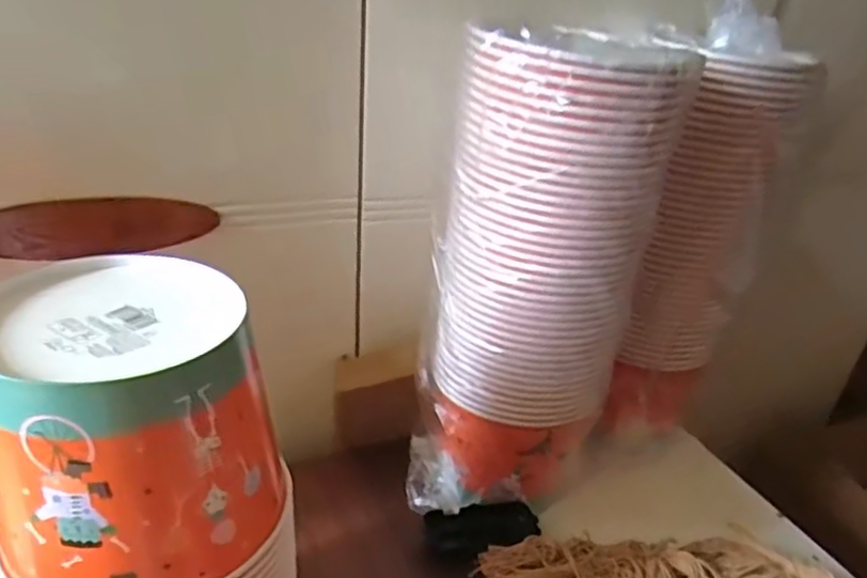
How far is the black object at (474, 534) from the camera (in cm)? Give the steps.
Edges: (423, 539), (538, 521)
Physical span: about 11.1 cm
Span in pixels = sqrt((538 - 423)^2 + (539 - 521)^2) = 116 px
Focal length: about 680 px
Depth = focal length * physical span / span in pixels = 680 * 11.1 / 116 = 65.1 cm
